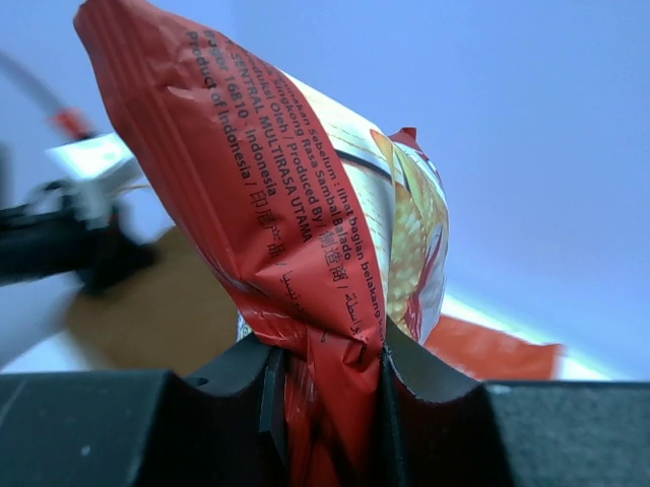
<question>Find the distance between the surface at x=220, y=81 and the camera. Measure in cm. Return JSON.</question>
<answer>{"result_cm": 7.7}</answer>
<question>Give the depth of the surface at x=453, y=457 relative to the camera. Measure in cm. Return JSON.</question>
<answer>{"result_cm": 4.6}</answer>
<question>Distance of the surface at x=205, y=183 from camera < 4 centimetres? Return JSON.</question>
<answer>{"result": false}</answer>
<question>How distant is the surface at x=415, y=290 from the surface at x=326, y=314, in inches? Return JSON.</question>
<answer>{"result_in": 2.1}</answer>
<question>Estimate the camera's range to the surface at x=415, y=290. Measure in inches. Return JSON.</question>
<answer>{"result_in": 5.2}</answer>
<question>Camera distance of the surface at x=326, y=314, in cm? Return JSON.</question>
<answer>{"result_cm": 8.5}</answer>
